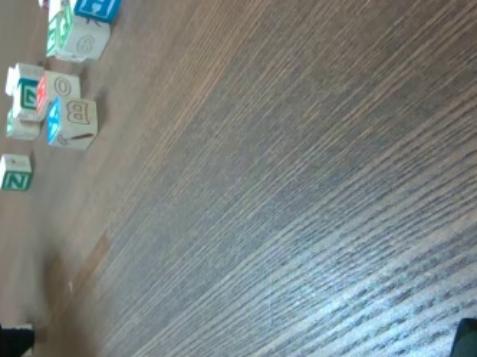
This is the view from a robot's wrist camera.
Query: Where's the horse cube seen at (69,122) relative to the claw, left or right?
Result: left
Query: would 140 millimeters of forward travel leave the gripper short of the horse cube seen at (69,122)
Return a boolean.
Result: true
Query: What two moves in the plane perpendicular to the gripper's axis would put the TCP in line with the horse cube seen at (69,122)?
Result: 118 millimeters to the left, then 41 millimeters down
